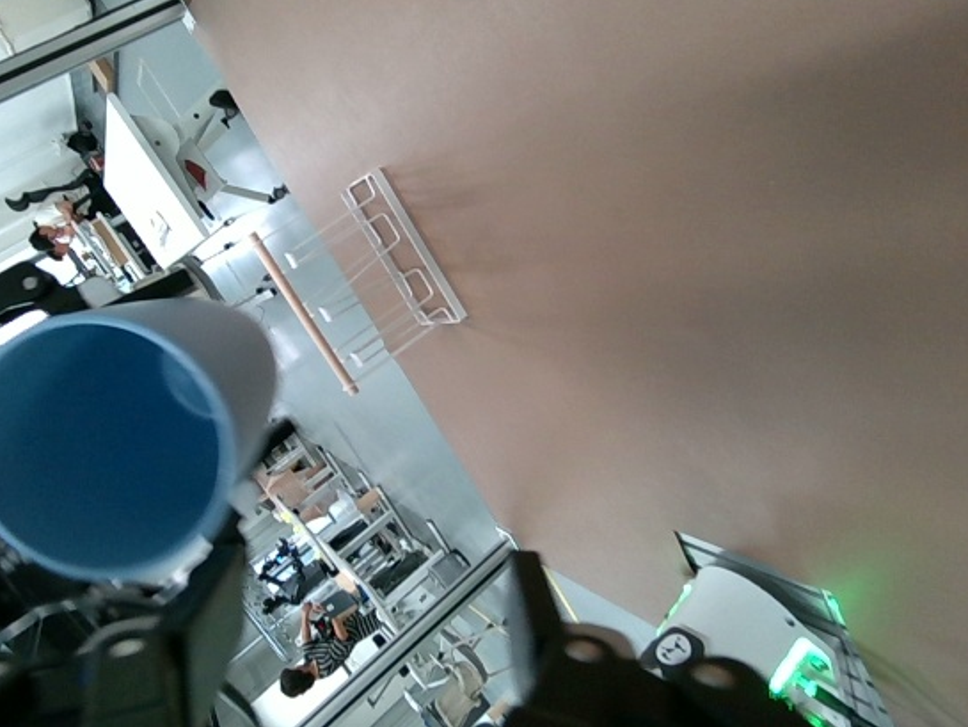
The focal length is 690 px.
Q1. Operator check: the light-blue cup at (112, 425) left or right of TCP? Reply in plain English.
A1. To center on the light-blue cup at (112, 425), the arm must translate left.

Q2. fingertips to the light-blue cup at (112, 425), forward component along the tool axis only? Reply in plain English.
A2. Depth-wise, along the approach, the light-blue cup at (112, 425) lies in front of the fingers by 0.052 meters.

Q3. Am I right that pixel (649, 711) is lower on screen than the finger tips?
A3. Yes.

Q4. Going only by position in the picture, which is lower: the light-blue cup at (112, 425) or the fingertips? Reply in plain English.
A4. The fingertips are lower in the picture.

